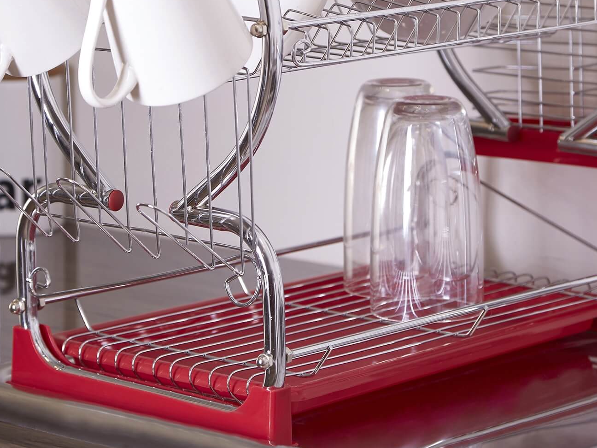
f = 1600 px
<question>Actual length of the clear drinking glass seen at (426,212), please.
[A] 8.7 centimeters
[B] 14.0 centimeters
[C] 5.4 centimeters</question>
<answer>B</answer>
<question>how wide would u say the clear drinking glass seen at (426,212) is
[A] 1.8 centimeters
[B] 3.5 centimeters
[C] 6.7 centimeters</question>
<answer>C</answer>
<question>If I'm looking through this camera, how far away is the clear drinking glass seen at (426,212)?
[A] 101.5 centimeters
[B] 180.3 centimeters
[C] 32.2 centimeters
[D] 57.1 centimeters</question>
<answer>A</answer>
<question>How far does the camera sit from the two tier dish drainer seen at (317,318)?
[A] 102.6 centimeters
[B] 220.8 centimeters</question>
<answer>A</answer>
